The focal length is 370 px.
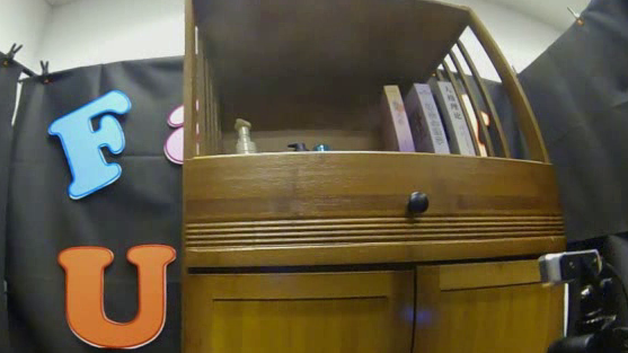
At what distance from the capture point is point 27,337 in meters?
0.62

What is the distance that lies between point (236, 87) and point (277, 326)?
729 millimetres

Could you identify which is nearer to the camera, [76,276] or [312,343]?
[312,343]

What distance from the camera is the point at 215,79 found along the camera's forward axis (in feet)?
2.86

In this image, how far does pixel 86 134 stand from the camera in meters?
0.90

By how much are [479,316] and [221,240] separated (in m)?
0.36

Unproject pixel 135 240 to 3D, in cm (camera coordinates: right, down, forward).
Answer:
(-44.5, 17.7, 81.0)

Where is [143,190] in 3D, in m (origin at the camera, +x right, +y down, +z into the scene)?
(-0.444, 0.031, 0.873)

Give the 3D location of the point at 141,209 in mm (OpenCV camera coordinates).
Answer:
(-442, 88, 849)

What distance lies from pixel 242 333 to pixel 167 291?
19.30 inches

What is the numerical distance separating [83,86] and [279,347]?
110.1 centimetres

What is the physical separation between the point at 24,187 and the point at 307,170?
0.82m

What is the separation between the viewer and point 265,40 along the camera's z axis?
0.78 metres

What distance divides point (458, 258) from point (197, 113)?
1.419 feet

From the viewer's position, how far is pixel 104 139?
0.91 metres

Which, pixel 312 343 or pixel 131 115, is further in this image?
pixel 131 115

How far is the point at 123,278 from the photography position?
763 mm

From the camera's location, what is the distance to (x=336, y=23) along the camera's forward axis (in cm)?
75.2

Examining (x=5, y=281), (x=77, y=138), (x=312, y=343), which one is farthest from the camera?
(x=77, y=138)

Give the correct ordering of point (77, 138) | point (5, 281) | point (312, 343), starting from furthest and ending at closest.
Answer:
point (77, 138), point (5, 281), point (312, 343)

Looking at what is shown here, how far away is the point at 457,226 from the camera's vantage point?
0.45 meters

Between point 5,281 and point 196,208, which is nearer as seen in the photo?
point 196,208

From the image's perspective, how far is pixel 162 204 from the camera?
86.7 cm
